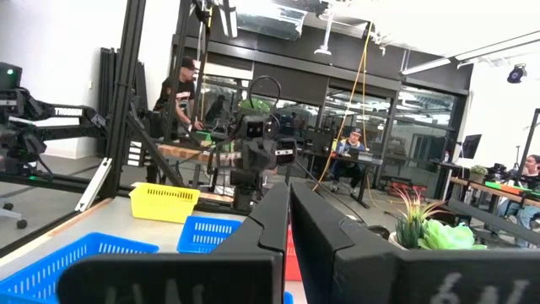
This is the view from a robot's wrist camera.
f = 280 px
> Up or down from the gripper's aim in the wrist cam: how far to the red basket at (x=293, y=275), in mm? Reply in plain English.
You need 336mm down.
> Exercise: find the lateral displacement from the fingertips to the blue basket at (x=29, y=287). Measure in mm. Reply in plain English.
Estimate: 281mm to the left.
